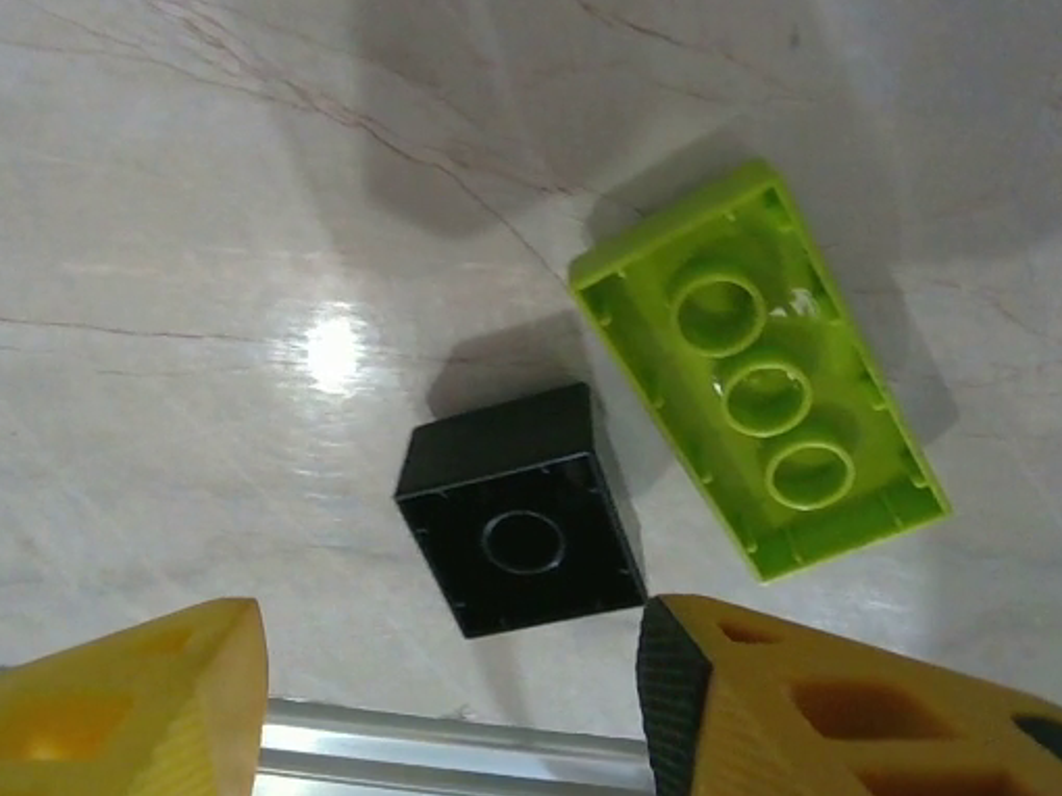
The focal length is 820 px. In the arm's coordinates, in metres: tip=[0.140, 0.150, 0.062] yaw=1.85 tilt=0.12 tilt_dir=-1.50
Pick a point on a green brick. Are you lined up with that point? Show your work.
Green brick: pixel (752, 371)
Spot straight below the gripper: (476, 477)
Error right in the image ≈ 0.041 m
Error up in the image ≈ 0.012 m
Image right, in the arm's axes = (cos(yaw), sin(yaw)) = (cos(1.85), sin(1.85)) = (-0.276, 0.961)
Image up, in the arm's axes = (-sin(yaw), cos(yaw)) = (-0.961, -0.276)
Move = error right × image right + error up × image up = 0.041 × (-0.276, 0.961) + 0.012 × (-0.961, -0.276) = (-0.023, 0.036) m
New position = tip + move = (0.140, 0.150) + (-0.023, 0.036) = (0.117, 0.186) m
Distance to move = √((-0.023)² + 0.036²) = 0.043 m
Lined up (within 0.02 m)? 0.043 ≥ 0.02, so no
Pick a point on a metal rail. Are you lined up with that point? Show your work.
Metal rail: pixel (409, 749)
Spot straight below the gripper: (476, 477)
Error right in the image ≈ -0.018 m
Error up in the image ≈ -0.094 m
Image right, in the arm's axes = (cos(yaw), sin(yaw)) = (cos(1.85), sin(1.85)) = (-0.276, 0.961)
Image up, in the arm's axes = (-sin(yaw), cos(yaw)) = (-0.961, -0.276)
Move = error right × image right + error up × image up = -0.018 × (-0.276, 0.961) + (-0.094) × (-0.961, -0.276) = (0.095, 0.009) m
New position = tip + move = (0.140, 0.150) + (0.095, 0.009) = (0.235, 0.159) m
Distance to move = √(0.095² + 0.009²) = 0.095 m
Lined up (within 0.02 m)? 0.095 ≥ 0.02, so no
